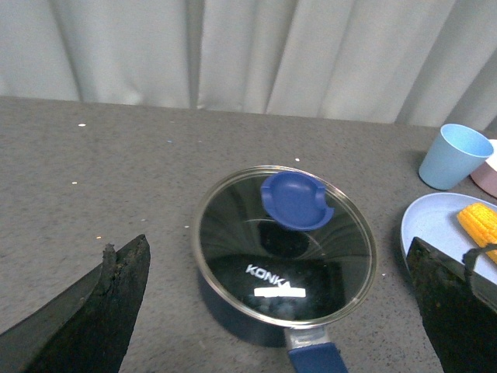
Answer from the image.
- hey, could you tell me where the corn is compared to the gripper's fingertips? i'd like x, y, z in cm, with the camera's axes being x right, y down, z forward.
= (28.7, 1.6, 29.6)
